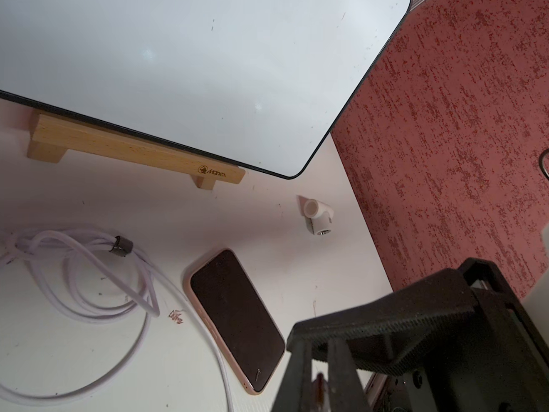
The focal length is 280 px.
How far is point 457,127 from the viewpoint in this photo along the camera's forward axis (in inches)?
25.04

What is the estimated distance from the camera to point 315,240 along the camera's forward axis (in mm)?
534

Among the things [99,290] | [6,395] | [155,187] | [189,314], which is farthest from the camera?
[155,187]

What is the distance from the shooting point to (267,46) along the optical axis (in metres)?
0.291

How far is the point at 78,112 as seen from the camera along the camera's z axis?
0.252 metres

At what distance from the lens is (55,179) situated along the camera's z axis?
276 millimetres

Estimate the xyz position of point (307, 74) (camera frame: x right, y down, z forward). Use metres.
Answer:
(0.043, -0.153, 0.339)

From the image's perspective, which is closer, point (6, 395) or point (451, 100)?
point (6, 395)

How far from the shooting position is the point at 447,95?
0.646m

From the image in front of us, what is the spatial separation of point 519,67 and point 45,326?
877mm

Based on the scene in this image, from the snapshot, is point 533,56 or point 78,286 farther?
point 533,56

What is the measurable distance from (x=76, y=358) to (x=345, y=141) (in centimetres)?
75.6

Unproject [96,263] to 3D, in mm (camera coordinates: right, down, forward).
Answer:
(-148, 45, 270)

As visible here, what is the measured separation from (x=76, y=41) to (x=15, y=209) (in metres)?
0.129

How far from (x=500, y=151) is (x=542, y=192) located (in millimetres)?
122

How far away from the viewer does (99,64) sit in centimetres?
23.7

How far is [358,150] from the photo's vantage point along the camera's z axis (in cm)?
80.9

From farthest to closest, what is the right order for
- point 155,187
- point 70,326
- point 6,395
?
point 155,187
point 70,326
point 6,395

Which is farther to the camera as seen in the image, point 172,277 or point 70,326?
point 172,277

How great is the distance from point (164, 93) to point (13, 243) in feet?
0.508

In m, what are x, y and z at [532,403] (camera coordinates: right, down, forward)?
(0.088, 0.063, 0.084)

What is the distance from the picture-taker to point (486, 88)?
592 mm

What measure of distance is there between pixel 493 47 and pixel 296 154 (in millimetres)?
581
